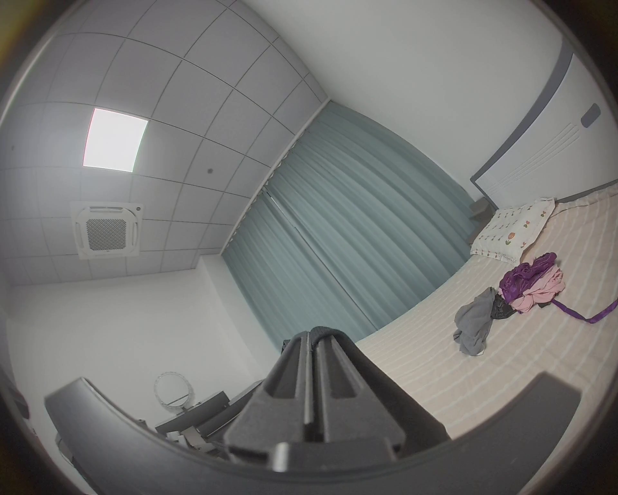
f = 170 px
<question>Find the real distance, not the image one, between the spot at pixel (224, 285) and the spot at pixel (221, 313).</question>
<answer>50 cm</answer>
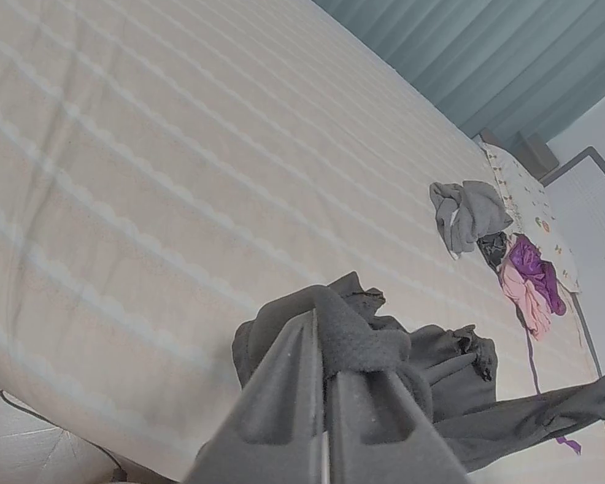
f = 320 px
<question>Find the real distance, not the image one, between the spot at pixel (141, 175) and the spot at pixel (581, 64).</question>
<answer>208 cm</answer>
